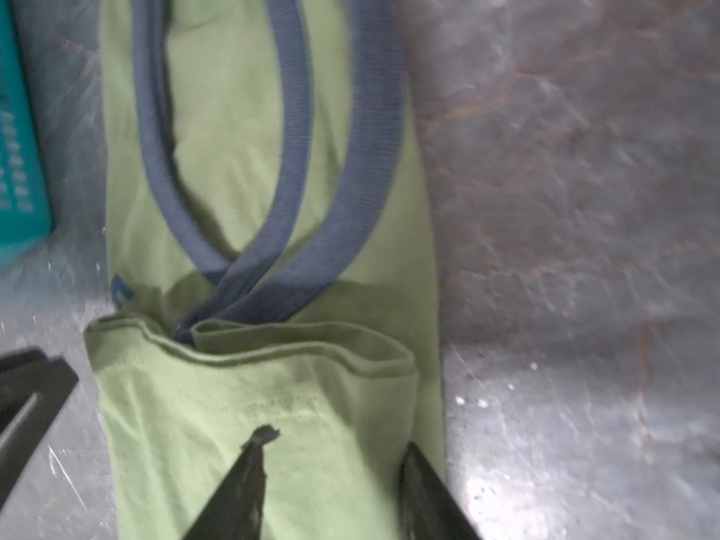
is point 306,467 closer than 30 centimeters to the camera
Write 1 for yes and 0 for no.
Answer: 1
